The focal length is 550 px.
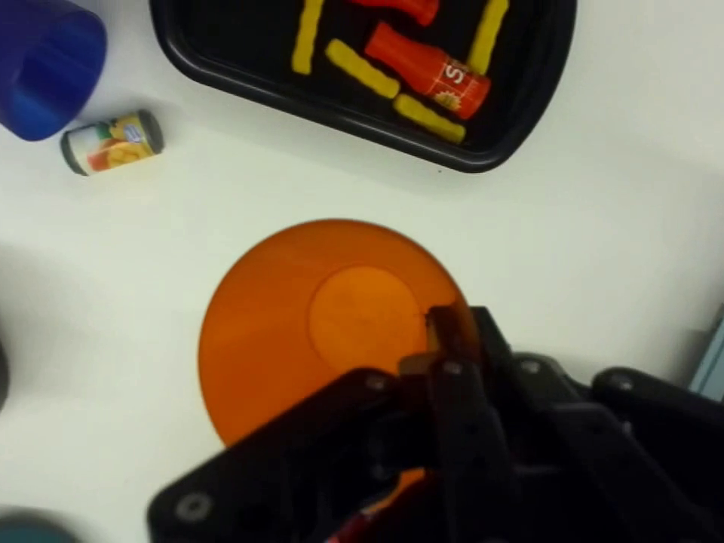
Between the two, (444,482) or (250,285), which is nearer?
(444,482)

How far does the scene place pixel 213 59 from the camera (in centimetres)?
33.7

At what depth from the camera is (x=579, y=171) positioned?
41.2cm

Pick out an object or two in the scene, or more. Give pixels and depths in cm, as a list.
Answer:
- small can (113,141): 32.1 cm
- orange cup (262,331): 17.9 cm

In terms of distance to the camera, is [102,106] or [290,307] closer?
[290,307]

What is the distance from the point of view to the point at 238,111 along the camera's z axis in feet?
1.164

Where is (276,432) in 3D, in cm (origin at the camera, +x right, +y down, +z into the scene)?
(-1.6, 3.0, 10.3)

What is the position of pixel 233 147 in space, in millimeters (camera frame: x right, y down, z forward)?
(-84, -81, 360)

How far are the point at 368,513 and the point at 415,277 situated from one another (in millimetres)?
80

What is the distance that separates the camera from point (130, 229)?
36.2 cm

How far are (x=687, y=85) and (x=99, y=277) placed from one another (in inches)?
17.27

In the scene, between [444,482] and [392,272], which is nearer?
[444,482]

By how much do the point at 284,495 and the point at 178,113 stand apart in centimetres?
30.9

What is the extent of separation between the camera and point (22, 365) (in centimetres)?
37.4

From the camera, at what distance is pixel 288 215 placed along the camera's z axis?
1.243 feet

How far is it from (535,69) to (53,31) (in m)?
0.286

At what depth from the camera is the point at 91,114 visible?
339mm

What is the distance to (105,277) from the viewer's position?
0.368 meters
